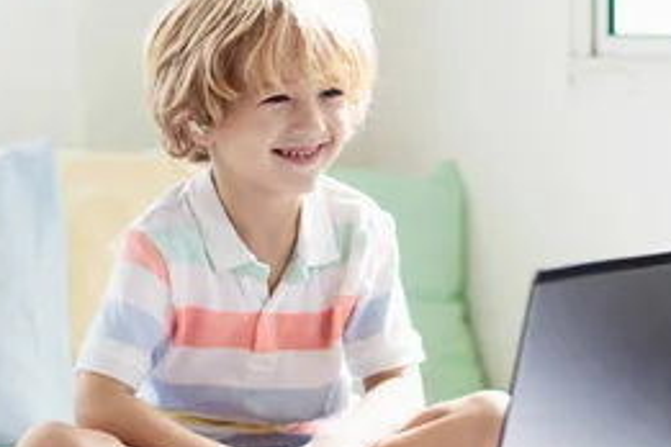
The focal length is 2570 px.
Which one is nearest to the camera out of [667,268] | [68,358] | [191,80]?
[667,268]

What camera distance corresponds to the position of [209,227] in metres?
2.56

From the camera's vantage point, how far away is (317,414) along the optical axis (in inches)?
104

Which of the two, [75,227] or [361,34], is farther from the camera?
[75,227]

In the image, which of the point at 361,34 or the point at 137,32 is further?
the point at 137,32

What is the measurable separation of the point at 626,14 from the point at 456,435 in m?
1.21

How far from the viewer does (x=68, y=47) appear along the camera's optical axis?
3.65 meters

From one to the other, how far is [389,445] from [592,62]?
3.75 feet

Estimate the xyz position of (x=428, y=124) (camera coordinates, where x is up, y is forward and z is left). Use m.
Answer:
(0.15, 3.83, -0.14)

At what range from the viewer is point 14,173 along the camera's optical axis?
3273 millimetres

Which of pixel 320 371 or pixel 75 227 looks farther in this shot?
pixel 75 227

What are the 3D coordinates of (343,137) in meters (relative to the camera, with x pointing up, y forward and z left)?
(0.09, 2.57, -0.01)

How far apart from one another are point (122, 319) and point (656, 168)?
108 cm

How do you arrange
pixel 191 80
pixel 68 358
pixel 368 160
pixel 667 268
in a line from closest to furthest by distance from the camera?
pixel 667 268 < pixel 191 80 < pixel 68 358 < pixel 368 160

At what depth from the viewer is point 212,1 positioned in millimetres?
2565

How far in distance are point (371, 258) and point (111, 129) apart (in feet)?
3.73

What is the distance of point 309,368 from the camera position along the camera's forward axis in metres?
2.60

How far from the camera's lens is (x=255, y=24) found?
2.52 m

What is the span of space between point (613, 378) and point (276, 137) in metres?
0.75

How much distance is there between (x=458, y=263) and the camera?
3.70 m

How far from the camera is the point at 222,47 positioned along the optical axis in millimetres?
2523

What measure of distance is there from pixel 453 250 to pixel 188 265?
119cm

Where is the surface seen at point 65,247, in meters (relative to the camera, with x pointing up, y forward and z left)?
(-0.03, 3.31, 0.35)
